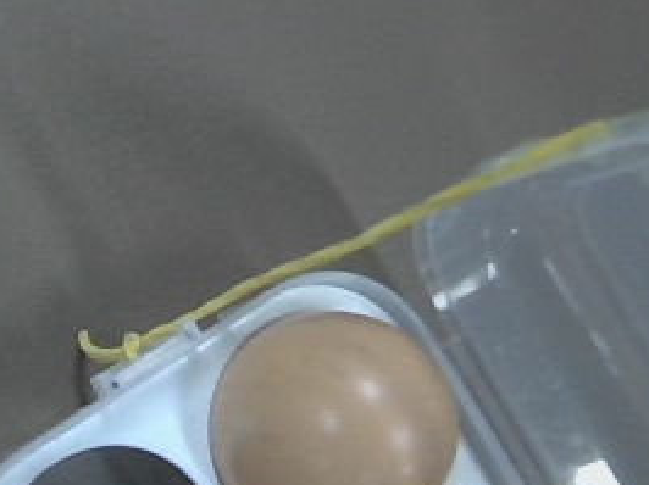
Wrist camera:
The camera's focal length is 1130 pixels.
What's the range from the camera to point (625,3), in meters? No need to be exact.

0.31 m.

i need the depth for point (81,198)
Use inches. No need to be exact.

10 in.

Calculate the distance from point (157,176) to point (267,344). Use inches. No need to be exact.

2 in.

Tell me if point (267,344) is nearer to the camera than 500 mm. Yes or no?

Yes.

